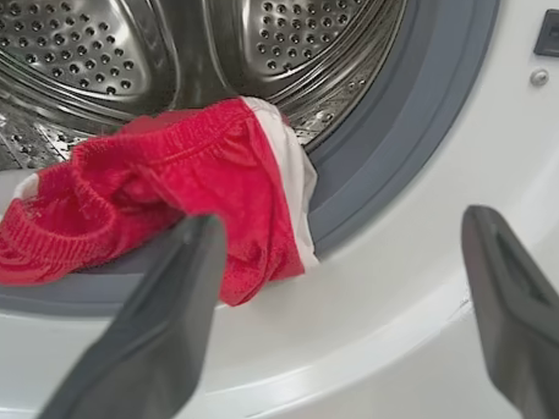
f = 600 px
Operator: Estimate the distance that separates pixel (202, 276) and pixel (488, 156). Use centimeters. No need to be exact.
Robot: 24 centimetres
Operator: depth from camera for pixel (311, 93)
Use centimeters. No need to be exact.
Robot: 63 centimetres
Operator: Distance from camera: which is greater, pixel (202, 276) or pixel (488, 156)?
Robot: pixel (488, 156)
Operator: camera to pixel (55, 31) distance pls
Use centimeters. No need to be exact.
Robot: 61 centimetres
